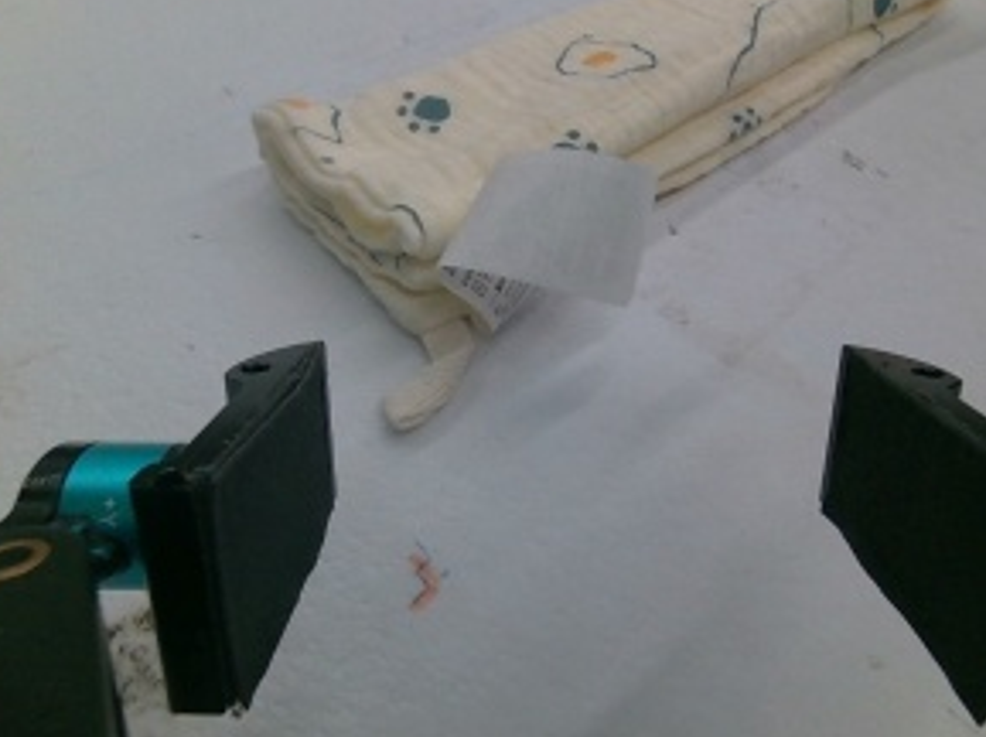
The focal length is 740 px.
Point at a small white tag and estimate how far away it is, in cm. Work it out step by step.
Pixel: (551, 233)
Edge pixels: (455, 238), (643, 238)
Span in pixels = 643 − 455 = 188 px
Physical span ≈ 4.0 cm
Depth = focal length × physical span ÷ span in pixels = 740 × 4.0 ÷ 188 = 15.7 cm
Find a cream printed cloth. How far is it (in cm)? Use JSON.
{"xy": [656, 76], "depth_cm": 21.0}
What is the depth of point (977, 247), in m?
0.217
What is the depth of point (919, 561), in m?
0.082
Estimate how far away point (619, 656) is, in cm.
13.8
